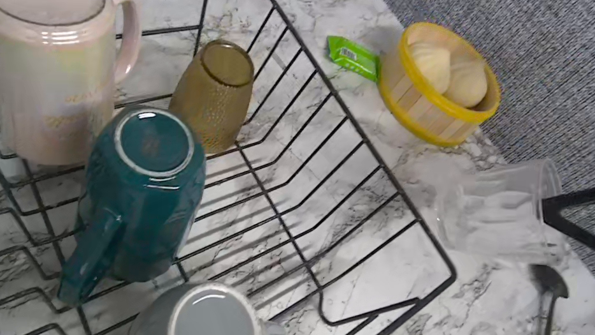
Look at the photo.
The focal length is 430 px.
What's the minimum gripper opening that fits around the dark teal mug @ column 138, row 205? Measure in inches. Something like 2.7 inches.
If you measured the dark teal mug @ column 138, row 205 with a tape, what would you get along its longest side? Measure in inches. 4.7 inches or so.
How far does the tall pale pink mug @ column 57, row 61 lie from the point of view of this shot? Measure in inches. I'd estimate 10.6 inches.
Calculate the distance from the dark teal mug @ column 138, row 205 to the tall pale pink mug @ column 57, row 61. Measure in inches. My estimate is 4.1 inches.
